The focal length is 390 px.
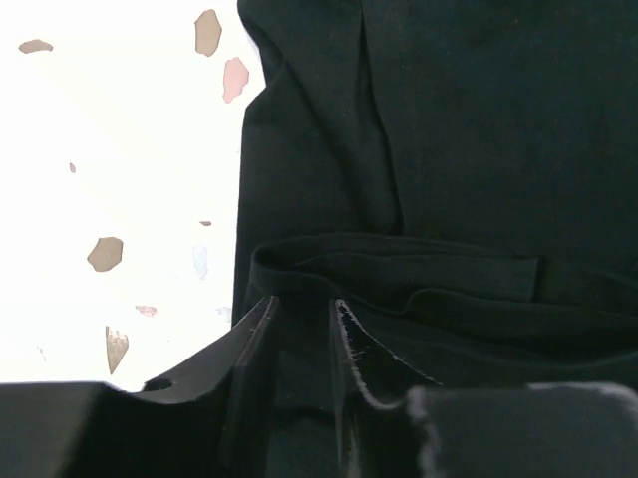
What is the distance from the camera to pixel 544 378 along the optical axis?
6.94 inches

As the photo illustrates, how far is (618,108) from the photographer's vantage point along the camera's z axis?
180 millimetres

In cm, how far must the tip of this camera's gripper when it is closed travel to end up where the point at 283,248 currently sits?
3.1

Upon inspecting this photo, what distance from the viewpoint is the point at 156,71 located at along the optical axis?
0.573 feet

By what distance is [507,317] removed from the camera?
17.4 centimetres

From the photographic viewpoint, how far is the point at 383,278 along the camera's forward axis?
17.0cm

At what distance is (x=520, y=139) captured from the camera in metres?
0.18

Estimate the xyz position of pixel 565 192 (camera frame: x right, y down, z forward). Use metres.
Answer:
(0.115, -0.024, 0.184)

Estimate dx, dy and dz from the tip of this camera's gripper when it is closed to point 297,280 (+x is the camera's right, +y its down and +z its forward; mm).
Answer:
(-3, -9, 14)

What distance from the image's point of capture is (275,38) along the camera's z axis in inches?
6.02

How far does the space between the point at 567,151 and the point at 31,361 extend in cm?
27.6

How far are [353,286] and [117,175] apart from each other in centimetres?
12.0

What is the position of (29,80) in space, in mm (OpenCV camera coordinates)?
(-132, -72, 171)

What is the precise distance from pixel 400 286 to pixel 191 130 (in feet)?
0.39

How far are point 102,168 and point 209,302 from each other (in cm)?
8.0

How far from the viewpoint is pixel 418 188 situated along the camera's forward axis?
0.18 metres

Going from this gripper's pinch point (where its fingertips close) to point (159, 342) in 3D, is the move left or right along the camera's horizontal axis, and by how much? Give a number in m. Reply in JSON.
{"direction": "left", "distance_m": 0.073}

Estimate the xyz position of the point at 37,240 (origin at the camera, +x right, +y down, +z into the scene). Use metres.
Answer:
(-0.135, -0.001, 0.180)

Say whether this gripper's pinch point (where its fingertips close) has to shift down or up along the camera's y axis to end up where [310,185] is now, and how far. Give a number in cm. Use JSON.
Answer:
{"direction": "up", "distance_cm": 5.0}

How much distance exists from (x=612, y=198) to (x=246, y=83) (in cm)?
18.1

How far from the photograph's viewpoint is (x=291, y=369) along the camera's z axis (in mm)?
179
